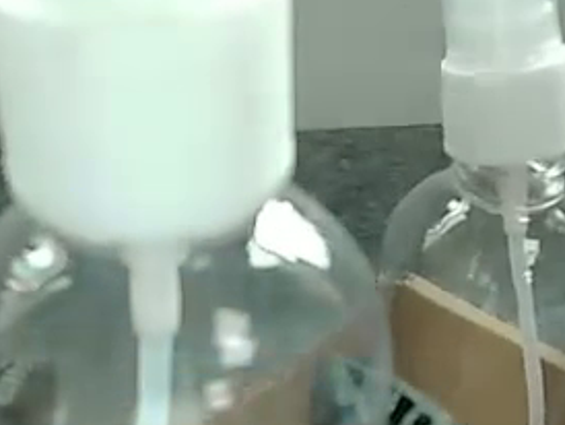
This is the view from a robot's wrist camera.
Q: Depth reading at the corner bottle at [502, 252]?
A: It's 17.8 centimeters away.
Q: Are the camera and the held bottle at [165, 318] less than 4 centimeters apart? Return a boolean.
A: False
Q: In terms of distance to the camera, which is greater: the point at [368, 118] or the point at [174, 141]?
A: The point at [368, 118] lies farther out.
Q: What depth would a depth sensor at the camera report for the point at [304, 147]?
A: It's roughly 38.0 centimeters from the lens.
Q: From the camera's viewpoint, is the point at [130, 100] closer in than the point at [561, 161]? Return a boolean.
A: True
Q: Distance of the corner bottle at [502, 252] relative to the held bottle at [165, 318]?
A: Just about 11.3 centimeters.
